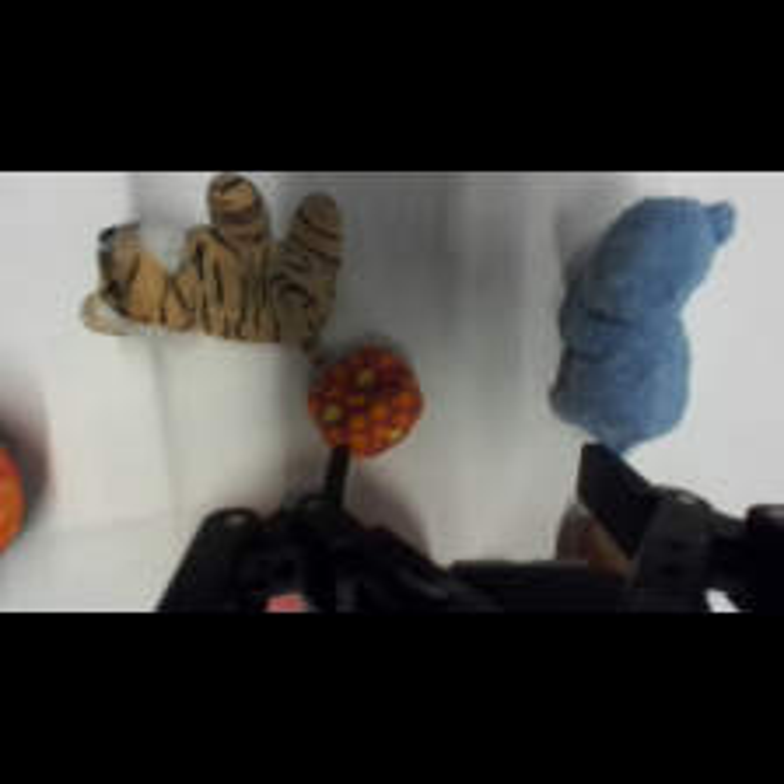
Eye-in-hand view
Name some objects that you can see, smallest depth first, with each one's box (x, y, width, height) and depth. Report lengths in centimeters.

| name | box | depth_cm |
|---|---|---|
| plush tiger toy | [80, 175, 263, 189] | 20.5 |
| orange patterned ball | [0, 448, 24, 108] | 24.4 |
| orange patterned ball | [308, 346, 116, 112] | 24.9 |
| blue plush bear | [553, 200, 182, 255] | 26.0 |

